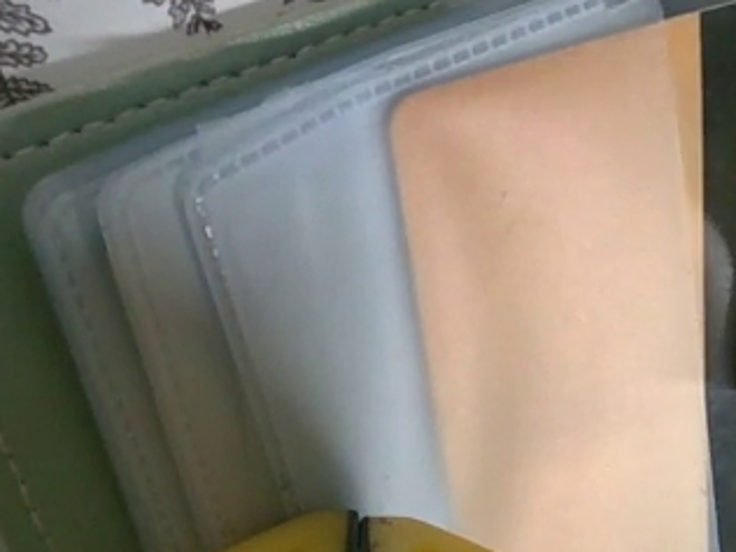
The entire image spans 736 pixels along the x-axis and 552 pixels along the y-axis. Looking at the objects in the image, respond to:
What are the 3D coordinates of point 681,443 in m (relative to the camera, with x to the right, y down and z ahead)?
(0.040, 0.021, 0.117)

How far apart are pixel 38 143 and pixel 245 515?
0.042 metres

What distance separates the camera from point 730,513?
126 millimetres

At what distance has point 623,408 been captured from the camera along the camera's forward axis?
4.36 inches

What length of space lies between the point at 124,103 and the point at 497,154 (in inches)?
1.46

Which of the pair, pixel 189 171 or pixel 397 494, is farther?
pixel 397 494

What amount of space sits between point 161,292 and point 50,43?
24 mm

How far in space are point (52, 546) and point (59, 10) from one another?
5.1cm

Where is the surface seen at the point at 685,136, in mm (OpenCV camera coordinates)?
(35, -16, 100)

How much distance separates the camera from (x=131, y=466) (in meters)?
0.087

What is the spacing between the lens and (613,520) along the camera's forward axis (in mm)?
117

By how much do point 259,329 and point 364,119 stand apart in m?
0.022

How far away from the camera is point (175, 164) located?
0.078m

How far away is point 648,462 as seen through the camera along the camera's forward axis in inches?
4.56

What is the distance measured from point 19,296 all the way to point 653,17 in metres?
0.074

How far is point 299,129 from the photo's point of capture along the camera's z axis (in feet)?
0.270

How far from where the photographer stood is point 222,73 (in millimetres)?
82

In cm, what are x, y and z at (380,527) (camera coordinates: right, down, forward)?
(0.1, 2.4, 8.7)

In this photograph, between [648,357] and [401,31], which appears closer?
[401,31]

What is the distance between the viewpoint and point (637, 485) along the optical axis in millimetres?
117
